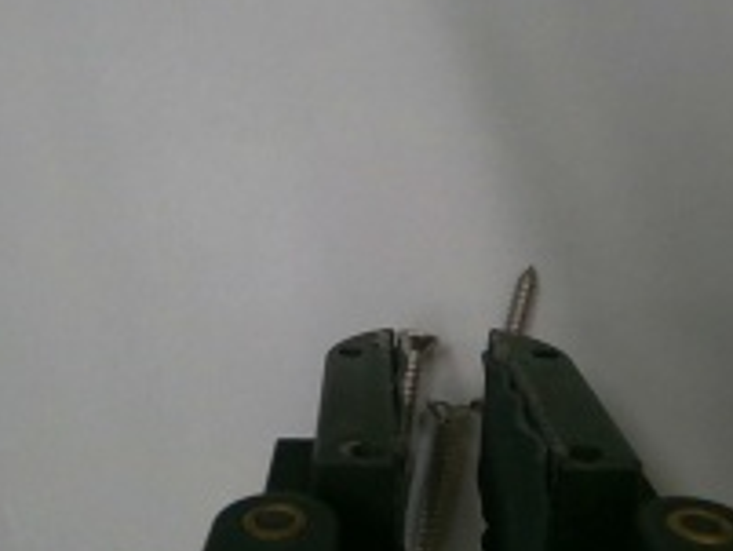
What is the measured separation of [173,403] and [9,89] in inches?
2.64

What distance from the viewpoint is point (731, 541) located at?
63mm

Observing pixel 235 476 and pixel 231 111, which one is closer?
pixel 235 476

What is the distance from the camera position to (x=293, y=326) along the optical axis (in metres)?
0.126

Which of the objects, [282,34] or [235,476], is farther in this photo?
[282,34]

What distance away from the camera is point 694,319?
0.121 m

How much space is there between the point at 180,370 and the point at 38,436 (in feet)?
0.081

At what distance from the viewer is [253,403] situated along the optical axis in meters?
0.122

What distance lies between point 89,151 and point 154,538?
67 millimetres

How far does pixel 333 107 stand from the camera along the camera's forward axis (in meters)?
0.139

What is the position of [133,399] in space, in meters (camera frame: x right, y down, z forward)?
(-0.037, 0.020, 0.124)

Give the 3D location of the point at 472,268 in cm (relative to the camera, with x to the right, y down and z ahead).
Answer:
(1.7, -0.1, 12.7)

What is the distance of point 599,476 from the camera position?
68mm

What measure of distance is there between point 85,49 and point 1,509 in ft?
0.269

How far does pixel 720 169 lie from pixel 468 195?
0.040 metres

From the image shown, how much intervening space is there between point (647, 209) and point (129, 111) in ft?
0.294

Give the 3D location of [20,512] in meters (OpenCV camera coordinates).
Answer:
(-0.053, 0.037, 0.119)

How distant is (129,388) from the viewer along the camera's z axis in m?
0.124

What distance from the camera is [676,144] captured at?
0.432ft

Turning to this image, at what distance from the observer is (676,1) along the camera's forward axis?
5.53 inches
